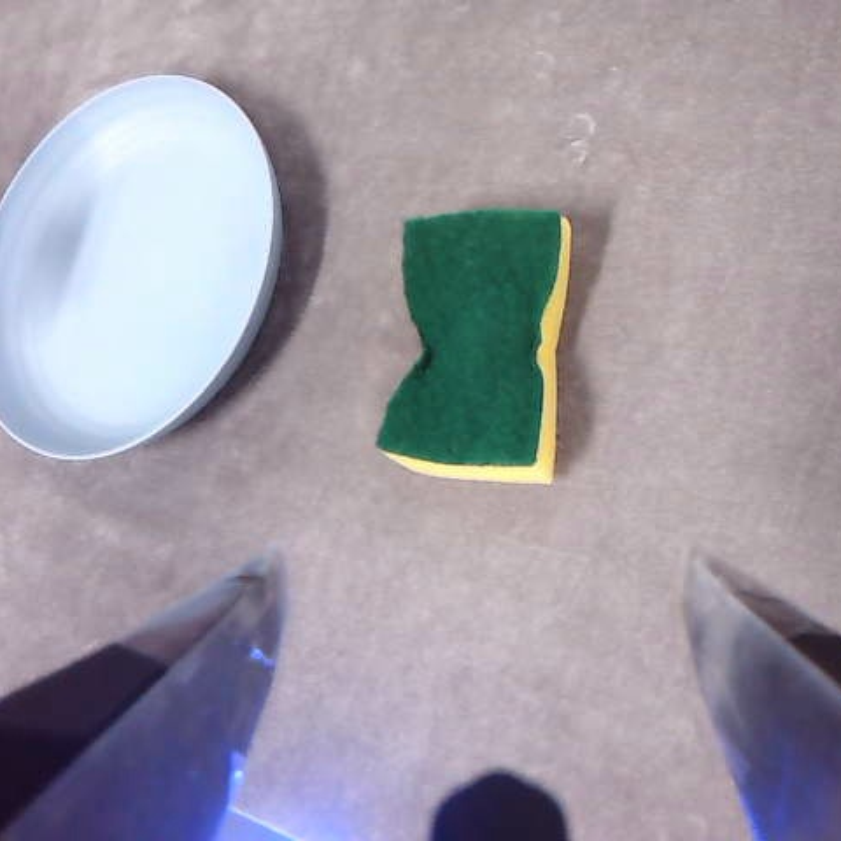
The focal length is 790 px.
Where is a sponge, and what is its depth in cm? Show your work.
Location: (477, 344)
Edge pixels: (464, 478), (484, 210)
Span in pixels = √((484 − 464)² + (478 − 210)²) = 269 px
True span ≈ 10.4 cm
Distance = focal length × true span ÷ span in pixels = 790 × 10.4 ÷ 269 = 30.5 cm
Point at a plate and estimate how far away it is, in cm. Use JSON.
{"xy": [123, 263], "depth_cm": 42.5}
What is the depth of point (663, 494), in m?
0.292
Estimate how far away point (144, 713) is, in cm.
7.0
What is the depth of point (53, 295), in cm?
44.1
